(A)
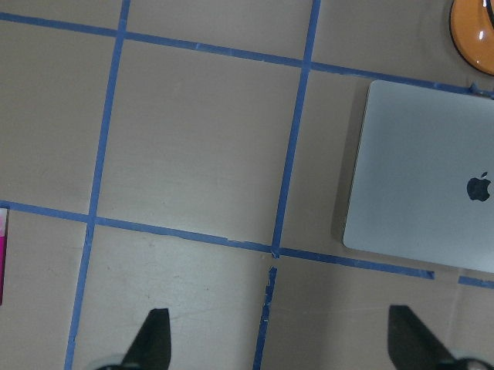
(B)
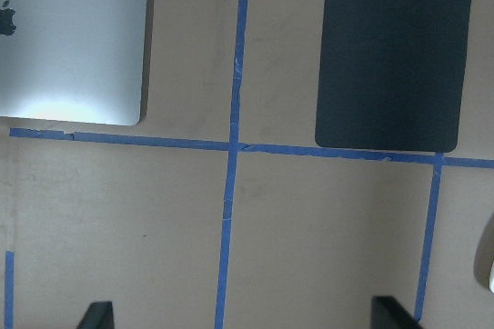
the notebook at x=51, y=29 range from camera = 45.3 cm
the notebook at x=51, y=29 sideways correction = 18.1 cm left
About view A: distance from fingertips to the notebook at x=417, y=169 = 36.0 cm
